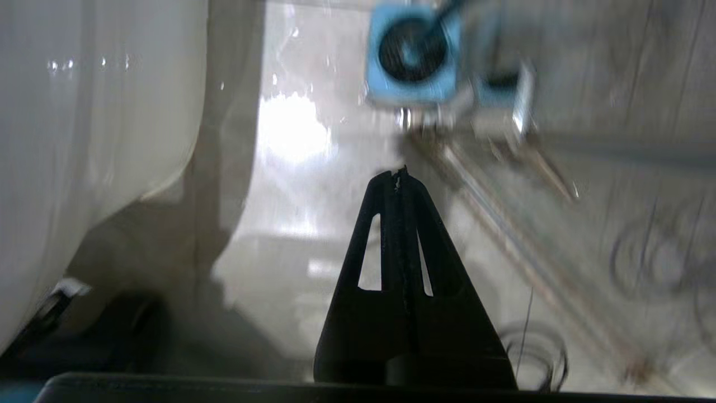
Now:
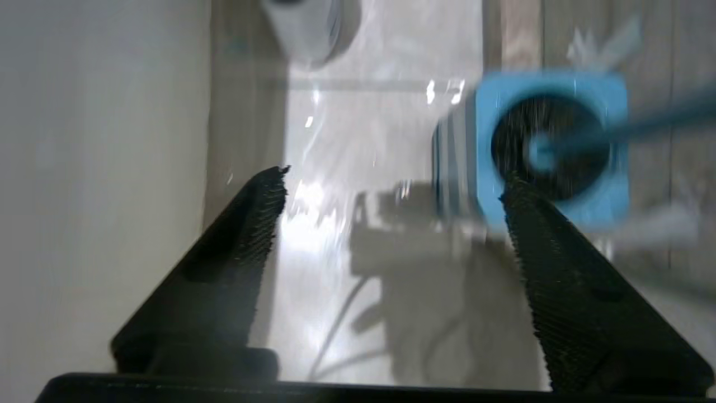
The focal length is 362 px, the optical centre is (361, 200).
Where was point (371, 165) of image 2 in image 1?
[325, 63]
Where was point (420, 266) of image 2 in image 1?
[357, 136]
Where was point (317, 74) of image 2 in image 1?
out of view
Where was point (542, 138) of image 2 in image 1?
[408, 43]
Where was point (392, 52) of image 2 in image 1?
out of view
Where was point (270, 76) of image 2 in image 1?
out of view
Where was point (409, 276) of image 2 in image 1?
[349, 142]
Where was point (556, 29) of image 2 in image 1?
out of view
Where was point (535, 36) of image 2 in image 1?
out of view
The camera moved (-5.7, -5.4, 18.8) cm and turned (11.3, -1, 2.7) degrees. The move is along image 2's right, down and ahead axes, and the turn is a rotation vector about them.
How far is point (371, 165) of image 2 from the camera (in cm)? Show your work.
Match in image 1: (325, 63)
Lens distortion: small
Corrected for the turn = (325, 63) rotated by (-11.3, 1, -2.7) degrees = (329, 142)
Parallax in x = 329 - 371 = -42 px
Pixels from centre = 329 - 361 = -32 px
Depth = (focal length * move right - pixels from centre * move ahead) / parallax = (362 * (-5.7) - (-32) * 18.8) / (-42) = (-2063.4 - (-601.6)) / (-42) = -1461.8 / (-42) = 34.8 cm
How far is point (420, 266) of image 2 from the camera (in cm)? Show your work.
Match in image 1: (357, 136)
Lens distortion: small
Corrected for the turn = (357, 136) rotated by (-11.3, 1, -2.7) degrees = (362, 208)
Parallax in x = 362 - 420 = -58 px
Pixels from centre = 362 - 361 = 1 px
Depth = (focal length * move right - pixels from centre * move ahead) / parallax = (362 * (-5.7) - 1 * 18.8) / (-58) = (-2063.4 - 18.8) / (-58) = -2082.2 / (-58) = 35.9 cm
